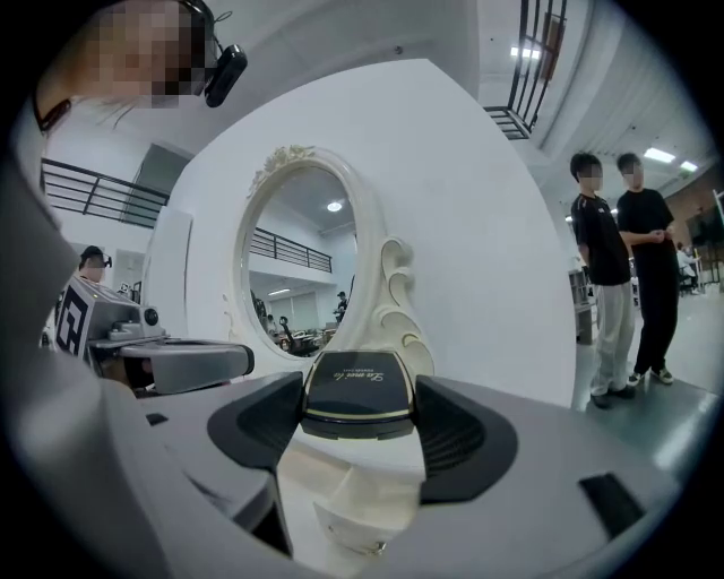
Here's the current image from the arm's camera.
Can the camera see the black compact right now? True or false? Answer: True
